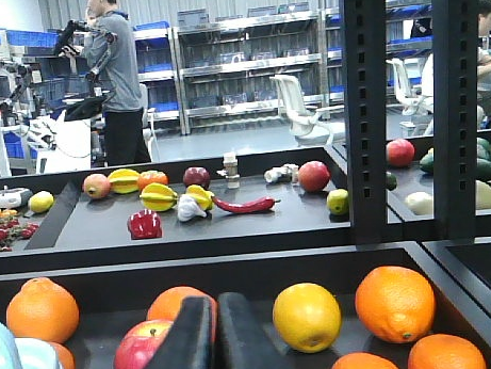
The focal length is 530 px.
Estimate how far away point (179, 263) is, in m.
0.832
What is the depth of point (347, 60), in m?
0.752
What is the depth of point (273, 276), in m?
0.818
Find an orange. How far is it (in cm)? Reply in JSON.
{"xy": [447, 367], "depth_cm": 52.0}
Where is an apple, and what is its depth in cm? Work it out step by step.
Location: (312, 175)
Edges: (298, 176), (329, 176)
Size in pixels = 329 - 298 = 31 px
True size ≈ 7.4 cm
Distance = focal length * true size / size in pixels = 530 * 7.4 / 31 = 126.5 cm
